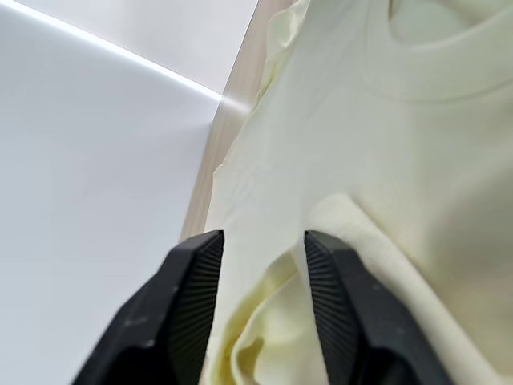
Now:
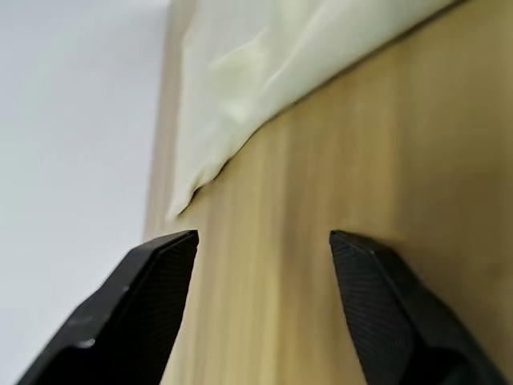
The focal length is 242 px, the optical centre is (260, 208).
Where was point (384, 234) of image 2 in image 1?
moved
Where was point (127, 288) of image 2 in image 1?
on the gripper
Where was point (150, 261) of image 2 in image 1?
on the gripper
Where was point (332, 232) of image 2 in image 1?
on the gripper
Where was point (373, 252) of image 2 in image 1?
on the gripper
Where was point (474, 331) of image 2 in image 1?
on the gripper
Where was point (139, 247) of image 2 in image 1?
on the gripper
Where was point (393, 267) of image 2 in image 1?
on the gripper
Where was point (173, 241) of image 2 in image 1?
on the gripper
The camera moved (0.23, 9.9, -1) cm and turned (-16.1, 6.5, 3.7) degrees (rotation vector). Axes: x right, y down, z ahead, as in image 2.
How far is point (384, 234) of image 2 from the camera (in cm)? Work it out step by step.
Same point in image 1: it moved, so can't triangulate
Depth by eye ≈ 8.2 cm
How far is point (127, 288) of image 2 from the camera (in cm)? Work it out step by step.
Same point in image 1: it moves with the camera, so can't triangulate
Depth by eye ≈ 5.7 cm
